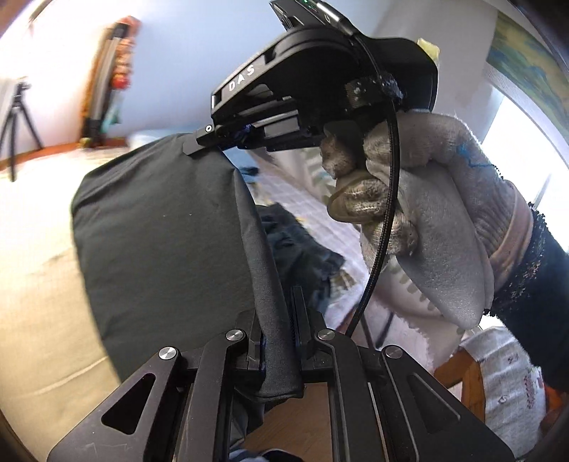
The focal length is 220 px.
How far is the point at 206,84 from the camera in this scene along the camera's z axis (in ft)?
1.777

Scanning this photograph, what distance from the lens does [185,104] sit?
0.549 meters

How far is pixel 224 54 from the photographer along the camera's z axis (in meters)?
0.490

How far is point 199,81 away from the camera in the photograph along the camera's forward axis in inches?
20.33

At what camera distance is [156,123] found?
0.526 meters

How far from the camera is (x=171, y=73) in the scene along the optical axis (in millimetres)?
433

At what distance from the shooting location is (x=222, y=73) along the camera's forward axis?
1.780 feet

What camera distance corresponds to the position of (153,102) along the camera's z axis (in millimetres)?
466

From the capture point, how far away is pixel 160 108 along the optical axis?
0.497 metres
